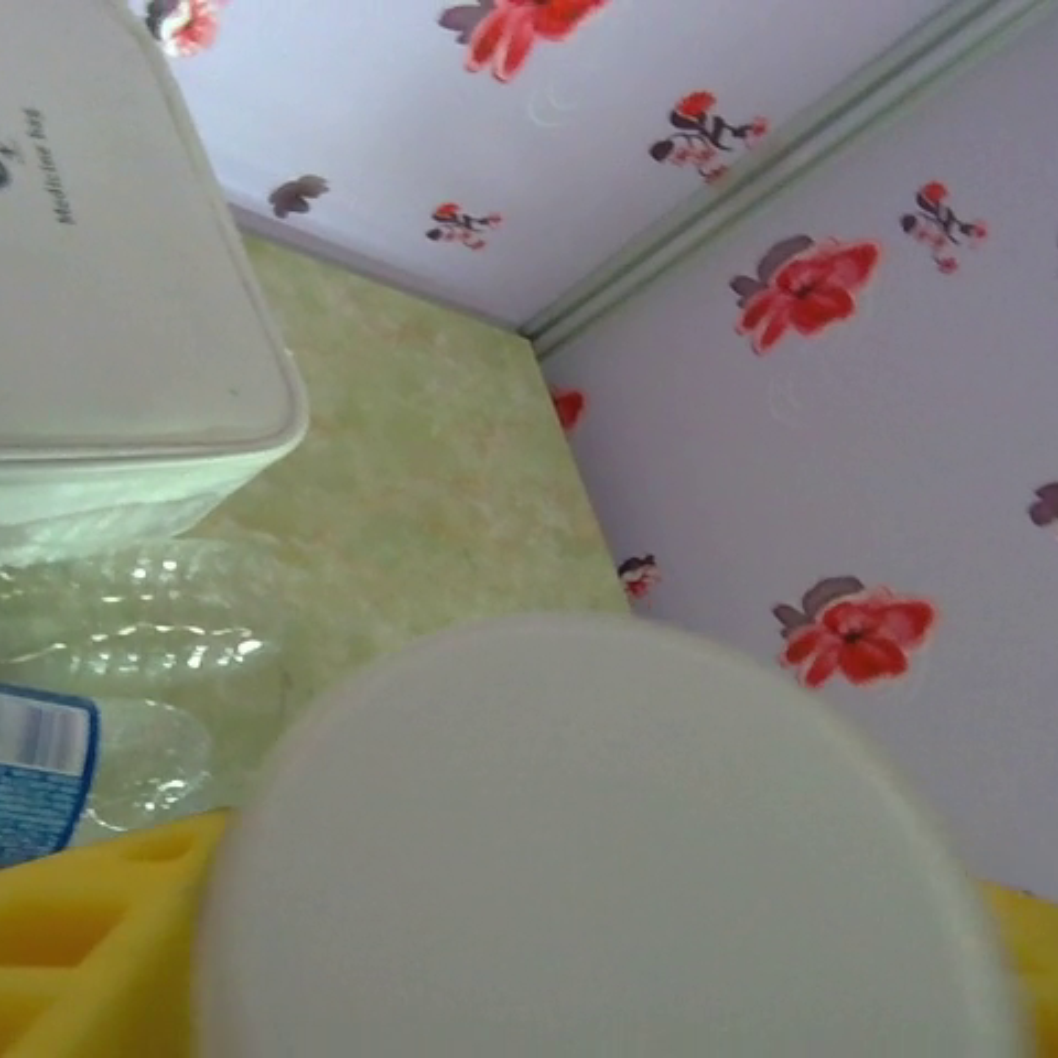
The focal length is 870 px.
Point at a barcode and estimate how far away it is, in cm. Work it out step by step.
Pixel: (23, 732)
Edges: (26, 766), (37, 701)
Apparent span = sqrt((37 - 26)^2 + (766 - 701)^2) = 66 px
Actual span: about 2.2 cm
Depth = focal length * actual span / apparent span = 870 * 2.2 / 66 = 29.0 cm
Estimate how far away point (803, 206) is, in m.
0.69
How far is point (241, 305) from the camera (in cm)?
37.3
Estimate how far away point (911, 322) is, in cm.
64.3
